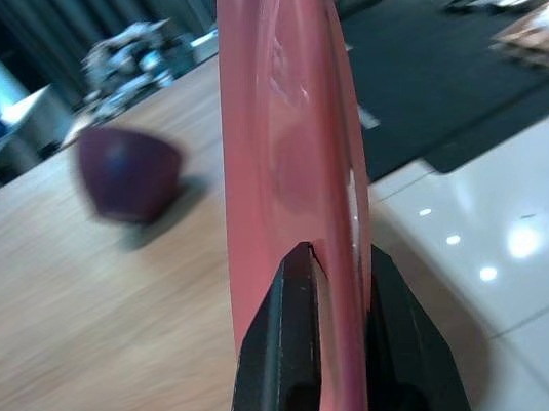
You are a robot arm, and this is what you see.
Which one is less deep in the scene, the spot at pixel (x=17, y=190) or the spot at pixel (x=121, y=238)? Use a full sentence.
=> Measured from the camera, the closer of the spot at pixel (x=17, y=190) and the spot at pixel (x=121, y=238) is the spot at pixel (x=121, y=238).
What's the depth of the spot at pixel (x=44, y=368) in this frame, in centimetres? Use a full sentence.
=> The spot at pixel (x=44, y=368) sits 24.8 centimetres from the camera.
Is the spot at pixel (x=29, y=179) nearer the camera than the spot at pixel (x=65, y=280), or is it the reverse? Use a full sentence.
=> Of the spot at pixel (x=29, y=179) and the spot at pixel (x=65, y=280), the lower depth value goes to the spot at pixel (x=65, y=280).
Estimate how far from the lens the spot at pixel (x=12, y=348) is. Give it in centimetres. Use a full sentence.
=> The scene depth at the spot at pixel (x=12, y=348) is 28.0 centimetres.
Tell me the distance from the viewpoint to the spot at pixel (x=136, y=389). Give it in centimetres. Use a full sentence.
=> From where the picture was taken, the spot at pixel (x=136, y=389) is about 20.0 centimetres away.
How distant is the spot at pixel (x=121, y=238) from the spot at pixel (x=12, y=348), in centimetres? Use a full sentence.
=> The distance separating the spot at pixel (x=12, y=348) and the spot at pixel (x=121, y=238) is roughly 9.9 centimetres.
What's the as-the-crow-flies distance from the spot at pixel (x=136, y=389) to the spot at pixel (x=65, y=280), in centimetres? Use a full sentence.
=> The distance from the spot at pixel (x=136, y=389) to the spot at pixel (x=65, y=280) is 15.0 centimetres.
